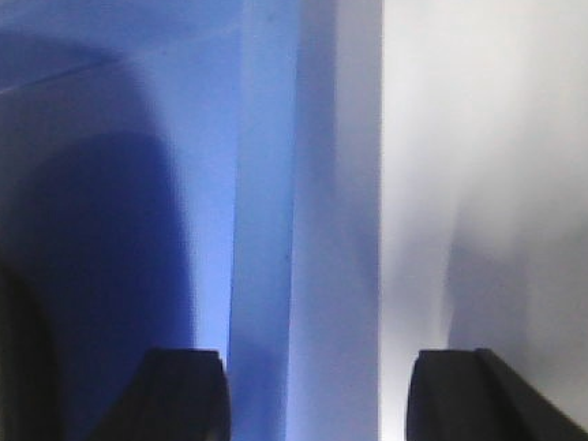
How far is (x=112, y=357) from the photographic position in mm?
189

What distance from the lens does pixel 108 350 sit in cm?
19.0

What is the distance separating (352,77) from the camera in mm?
168

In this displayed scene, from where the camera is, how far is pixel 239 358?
120 mm

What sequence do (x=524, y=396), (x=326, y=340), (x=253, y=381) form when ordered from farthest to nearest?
(x=326, y=340) > (x=253, y=381) > (x=524, y=396)

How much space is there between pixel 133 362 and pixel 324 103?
0.284 feet

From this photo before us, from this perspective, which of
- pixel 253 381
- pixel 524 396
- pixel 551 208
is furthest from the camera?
pixel 551 208

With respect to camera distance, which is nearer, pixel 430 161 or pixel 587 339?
pixel 587 339

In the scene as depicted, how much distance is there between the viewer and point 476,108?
0.493 ft

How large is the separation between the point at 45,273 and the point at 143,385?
12.1 cm

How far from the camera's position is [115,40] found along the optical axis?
191 mm

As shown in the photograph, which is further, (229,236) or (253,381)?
(229,236)

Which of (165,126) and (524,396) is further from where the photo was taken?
(165,126)

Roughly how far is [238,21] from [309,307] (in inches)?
2.95

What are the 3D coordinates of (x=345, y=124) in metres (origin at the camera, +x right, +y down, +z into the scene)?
(0.013, -0.024, 0.168)

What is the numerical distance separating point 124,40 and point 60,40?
0.02 meters

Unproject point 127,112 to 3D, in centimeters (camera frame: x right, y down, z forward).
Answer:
(-4.8, -3.1, 19.6)

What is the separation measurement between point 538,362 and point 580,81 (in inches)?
2.31

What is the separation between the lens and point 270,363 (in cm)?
11.8

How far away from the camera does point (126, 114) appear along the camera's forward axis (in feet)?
0.64

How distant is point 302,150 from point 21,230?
0.10 metres

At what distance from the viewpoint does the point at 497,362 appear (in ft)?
0.35

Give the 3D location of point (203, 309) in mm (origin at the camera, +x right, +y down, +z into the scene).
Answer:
(-23, 23, 175)
